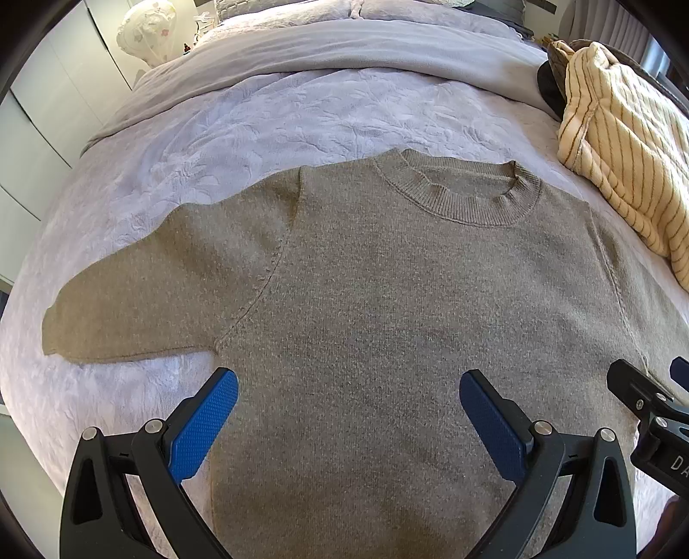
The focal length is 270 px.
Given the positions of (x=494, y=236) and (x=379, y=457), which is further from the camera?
(x=494, y=236)

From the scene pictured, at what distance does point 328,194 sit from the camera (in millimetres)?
216

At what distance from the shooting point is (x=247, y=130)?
28.3cm

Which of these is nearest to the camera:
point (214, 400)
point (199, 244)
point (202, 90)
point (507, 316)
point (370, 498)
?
point (214, 400)

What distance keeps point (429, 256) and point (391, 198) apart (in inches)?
2.38

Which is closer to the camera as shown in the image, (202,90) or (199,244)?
(199,244)

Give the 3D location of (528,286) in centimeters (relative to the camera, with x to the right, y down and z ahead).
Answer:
(14.1, -0.4, 17.2)

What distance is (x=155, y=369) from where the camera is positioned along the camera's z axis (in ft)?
0.608

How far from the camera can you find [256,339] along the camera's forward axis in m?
0.177

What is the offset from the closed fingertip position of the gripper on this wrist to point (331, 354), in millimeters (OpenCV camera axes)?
(-8, 6, 39)

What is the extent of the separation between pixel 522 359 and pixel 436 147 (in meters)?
0.214

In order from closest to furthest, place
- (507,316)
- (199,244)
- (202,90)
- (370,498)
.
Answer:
(370,498) < (507,316) < (199,244) < (202,90)

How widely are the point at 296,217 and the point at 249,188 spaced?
69mm

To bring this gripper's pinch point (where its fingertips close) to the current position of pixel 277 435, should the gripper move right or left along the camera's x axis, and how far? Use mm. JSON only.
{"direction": "left", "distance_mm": 44}

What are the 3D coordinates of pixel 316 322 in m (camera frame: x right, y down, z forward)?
(-0.019, 0.021, 0.178)

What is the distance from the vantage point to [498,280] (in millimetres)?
177

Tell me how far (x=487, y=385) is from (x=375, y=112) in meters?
0.317

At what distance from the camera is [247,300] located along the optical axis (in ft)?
0.615

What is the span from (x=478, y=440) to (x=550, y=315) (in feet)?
0.358

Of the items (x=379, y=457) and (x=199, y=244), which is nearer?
(x=379, y=457)

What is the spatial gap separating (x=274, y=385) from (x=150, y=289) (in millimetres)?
144

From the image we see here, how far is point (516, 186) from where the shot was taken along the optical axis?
20.0 cm

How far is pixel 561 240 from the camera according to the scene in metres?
0.178

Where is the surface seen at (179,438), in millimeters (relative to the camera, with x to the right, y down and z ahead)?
(-50, 45, 60)

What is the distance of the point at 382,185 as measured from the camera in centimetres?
21.5

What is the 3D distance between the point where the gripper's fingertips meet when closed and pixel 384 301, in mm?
61

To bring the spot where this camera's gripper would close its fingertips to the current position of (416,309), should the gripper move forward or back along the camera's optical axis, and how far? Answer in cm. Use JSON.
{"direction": "forward", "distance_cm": 4.4}
